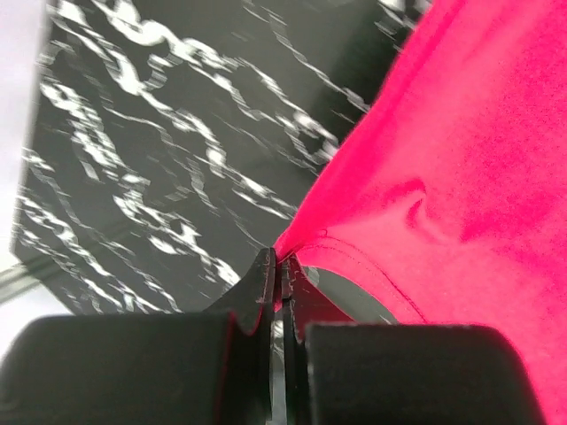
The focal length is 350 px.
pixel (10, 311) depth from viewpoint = 469 millimetres
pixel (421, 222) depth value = 210 millimetres
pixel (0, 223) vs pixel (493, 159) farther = pixel (0, 223)
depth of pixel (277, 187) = 260 millimetres
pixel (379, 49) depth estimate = 200 millimetres
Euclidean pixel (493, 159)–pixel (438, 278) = 79 millimetres
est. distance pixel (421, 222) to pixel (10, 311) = 544 millimetres
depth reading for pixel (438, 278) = 218 millimetres
